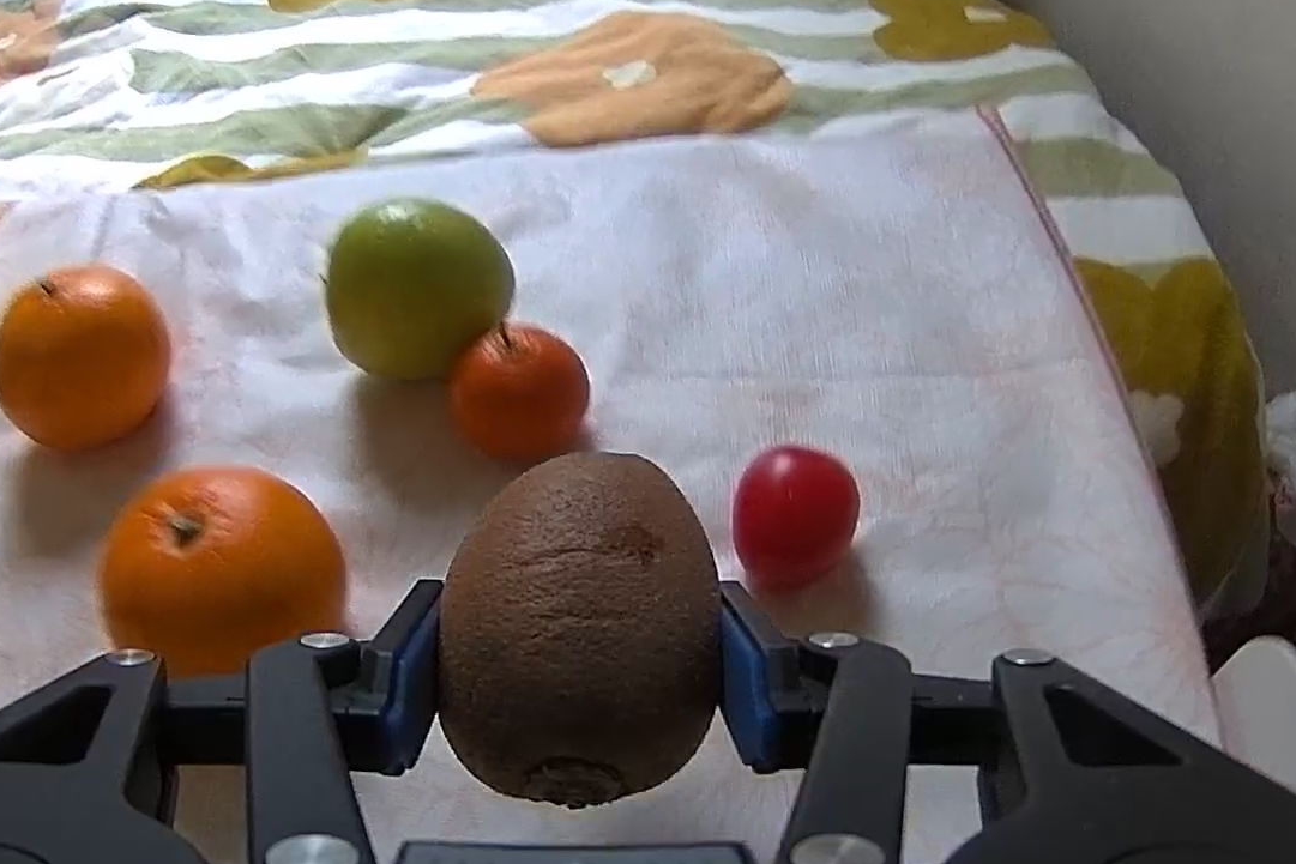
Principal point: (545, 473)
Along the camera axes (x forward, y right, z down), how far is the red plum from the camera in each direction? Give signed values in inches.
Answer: (7.7, 2.0, 1.1)
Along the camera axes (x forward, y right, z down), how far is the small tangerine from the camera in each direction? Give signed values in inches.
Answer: (8.9, -0.5, 0.0)
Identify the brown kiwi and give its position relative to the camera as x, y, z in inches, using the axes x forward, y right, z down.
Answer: (4.5, 0.1, 1.2)
